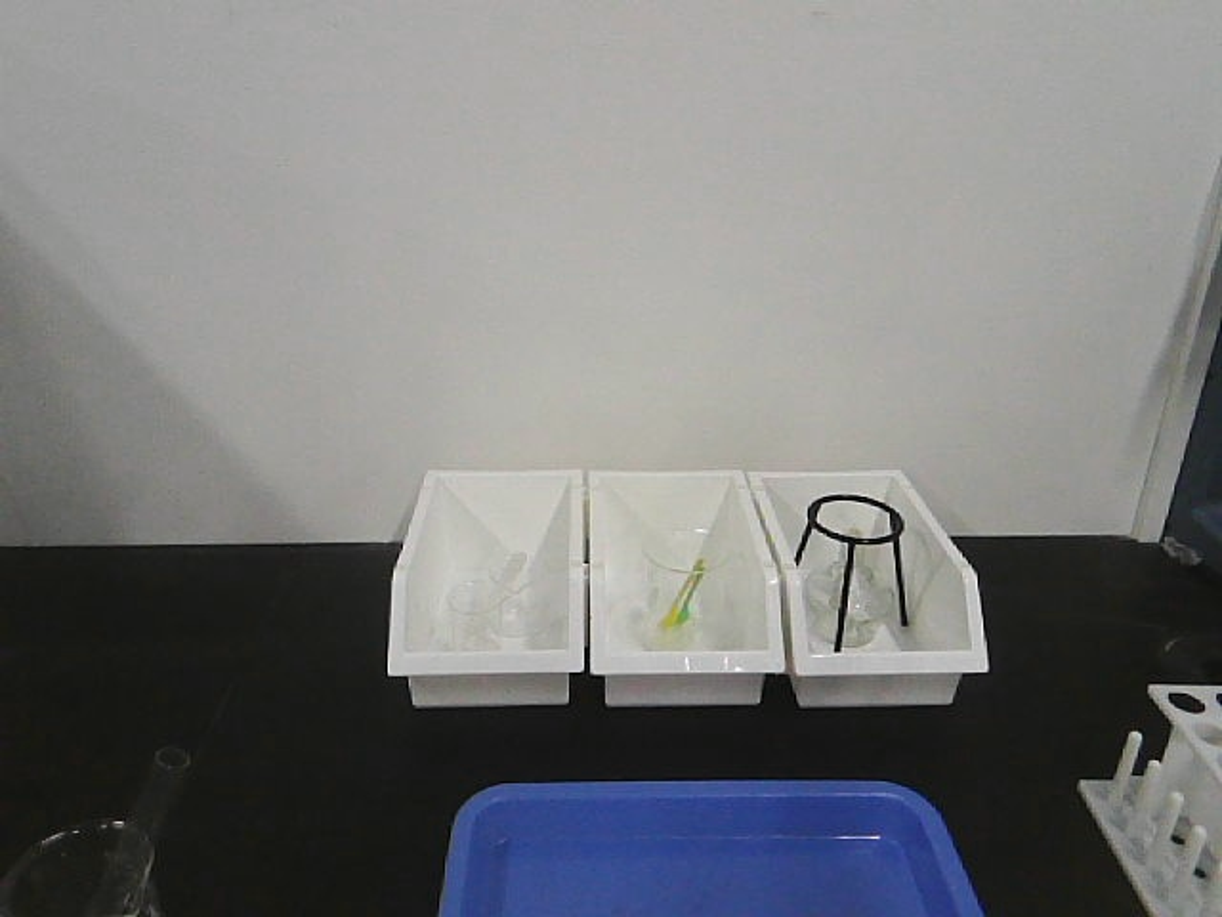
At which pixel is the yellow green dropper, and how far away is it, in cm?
(678, 616), 85.9 cm
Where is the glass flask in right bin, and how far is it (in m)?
(869, 623), 0.864 m
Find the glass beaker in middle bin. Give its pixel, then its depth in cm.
(676, 570), 93.8 cm
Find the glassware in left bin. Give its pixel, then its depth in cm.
(478, 614), 88.4 cm
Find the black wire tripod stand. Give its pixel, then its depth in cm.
(814, 528), 92.7 cm
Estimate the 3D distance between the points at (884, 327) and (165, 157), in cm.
69.8
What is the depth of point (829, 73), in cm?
84.0
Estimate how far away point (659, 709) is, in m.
0.78
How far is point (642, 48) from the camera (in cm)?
82.7
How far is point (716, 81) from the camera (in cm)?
83.8
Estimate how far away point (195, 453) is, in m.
0.98
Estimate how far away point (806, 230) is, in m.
0.89
